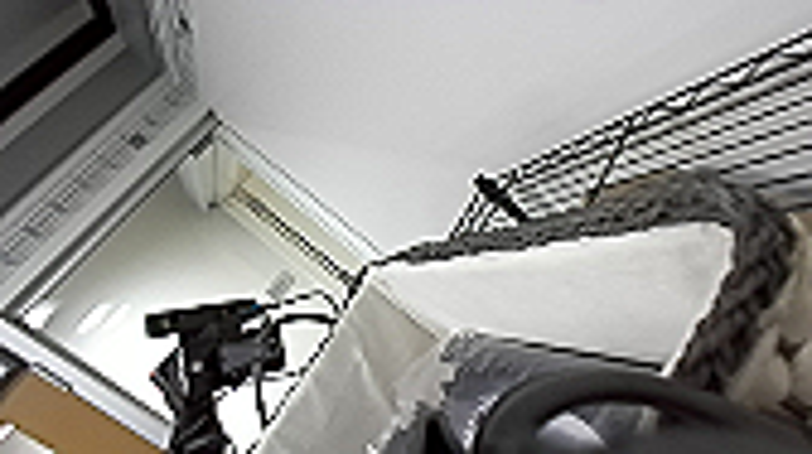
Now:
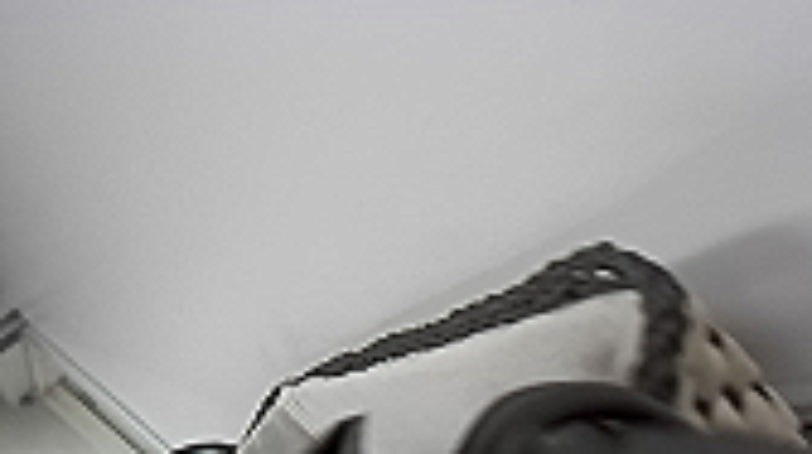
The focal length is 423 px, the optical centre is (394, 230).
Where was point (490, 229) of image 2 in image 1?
out of view
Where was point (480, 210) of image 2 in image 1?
out of view
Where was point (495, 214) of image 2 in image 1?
out of view
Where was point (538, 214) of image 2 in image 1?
out of view
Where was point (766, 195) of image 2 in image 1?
out of view
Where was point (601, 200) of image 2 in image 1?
out of view
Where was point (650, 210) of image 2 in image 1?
out of view
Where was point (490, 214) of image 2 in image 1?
out of view
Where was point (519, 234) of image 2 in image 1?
out of view
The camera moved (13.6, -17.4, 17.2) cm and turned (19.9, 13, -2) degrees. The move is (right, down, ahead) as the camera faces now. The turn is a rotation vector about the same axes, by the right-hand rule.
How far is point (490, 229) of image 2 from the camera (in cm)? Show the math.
In image 1: out of view, so can't triangulate
Depth by eye: about 28.2 cm
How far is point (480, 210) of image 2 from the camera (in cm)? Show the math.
In image 1: out of view, so can't triangulate
Depth by eye: about 27.9 cm
